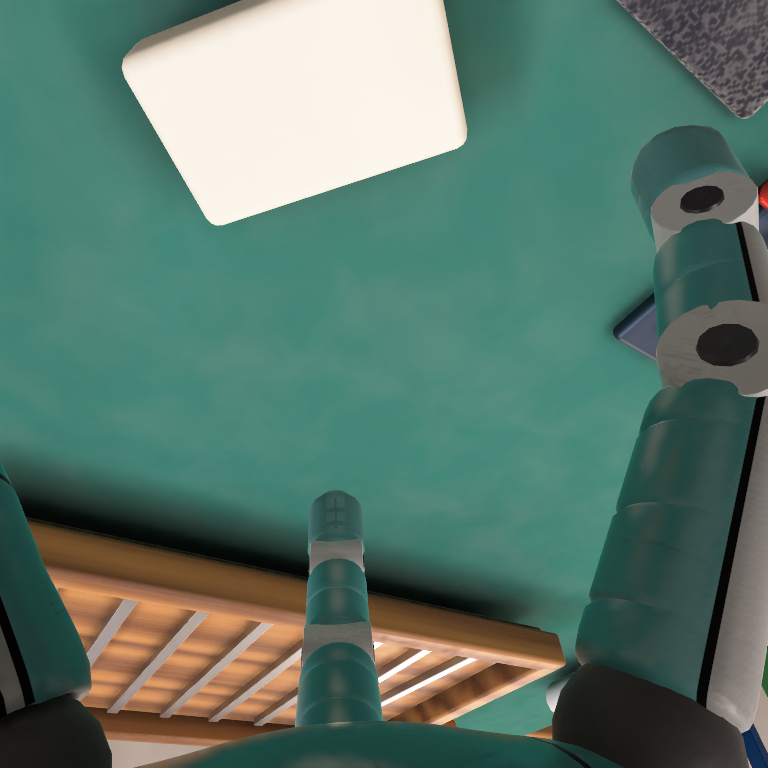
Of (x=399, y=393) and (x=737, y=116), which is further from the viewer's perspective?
(x=399, y=393)

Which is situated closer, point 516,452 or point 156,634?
point 516,452

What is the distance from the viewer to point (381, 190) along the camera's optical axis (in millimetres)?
241

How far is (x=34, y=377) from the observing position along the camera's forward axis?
0.299 meters

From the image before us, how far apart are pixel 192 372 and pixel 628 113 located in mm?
242

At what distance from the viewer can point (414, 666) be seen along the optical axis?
1.815 feet

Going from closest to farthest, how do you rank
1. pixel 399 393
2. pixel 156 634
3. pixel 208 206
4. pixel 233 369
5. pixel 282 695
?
pixel 208 206 < pixel 233 369 < pixel 399 393 < pixel 156 634 < pixel 282 695

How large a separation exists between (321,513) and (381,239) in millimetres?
145

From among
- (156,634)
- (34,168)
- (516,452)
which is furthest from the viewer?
(156,634)

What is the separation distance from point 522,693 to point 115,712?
507 mm

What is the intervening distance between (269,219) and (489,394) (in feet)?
0.542

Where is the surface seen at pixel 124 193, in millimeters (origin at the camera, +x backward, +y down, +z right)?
(-233, -79, -108)

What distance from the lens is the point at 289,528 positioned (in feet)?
1.389

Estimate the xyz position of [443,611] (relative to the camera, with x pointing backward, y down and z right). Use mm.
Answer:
(-476, 194, 51)

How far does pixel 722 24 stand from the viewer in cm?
19.9

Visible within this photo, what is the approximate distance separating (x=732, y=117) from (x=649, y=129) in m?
0.034

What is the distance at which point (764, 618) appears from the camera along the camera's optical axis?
50 millimetres

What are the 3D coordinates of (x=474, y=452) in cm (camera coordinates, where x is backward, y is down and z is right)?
(-37.5, 4.6, 6.1)

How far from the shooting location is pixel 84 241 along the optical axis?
0.809 feet

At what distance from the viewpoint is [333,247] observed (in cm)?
25.8

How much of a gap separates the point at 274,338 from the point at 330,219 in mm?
75

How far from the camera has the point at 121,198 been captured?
23.4cm

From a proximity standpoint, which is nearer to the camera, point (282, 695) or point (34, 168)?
point (34, 168)
